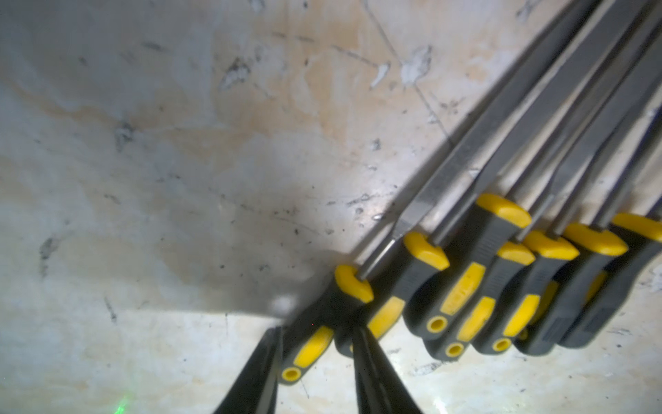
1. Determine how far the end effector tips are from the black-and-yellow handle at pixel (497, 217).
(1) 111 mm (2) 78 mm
(2)
